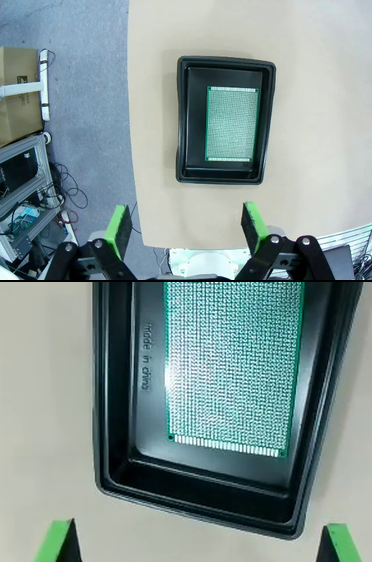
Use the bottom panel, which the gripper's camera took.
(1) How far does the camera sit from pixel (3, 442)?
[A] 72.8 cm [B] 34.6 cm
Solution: [B]
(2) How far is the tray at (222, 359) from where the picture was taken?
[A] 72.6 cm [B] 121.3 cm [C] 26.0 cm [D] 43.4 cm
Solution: [C]
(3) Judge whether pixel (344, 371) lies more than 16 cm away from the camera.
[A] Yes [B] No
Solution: [A]
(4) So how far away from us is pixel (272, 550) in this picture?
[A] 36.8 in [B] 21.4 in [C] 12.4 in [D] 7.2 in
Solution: [C]
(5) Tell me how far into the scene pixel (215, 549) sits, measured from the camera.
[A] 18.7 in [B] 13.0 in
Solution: [B]
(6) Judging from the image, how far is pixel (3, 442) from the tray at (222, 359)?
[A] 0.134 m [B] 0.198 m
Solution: [B]
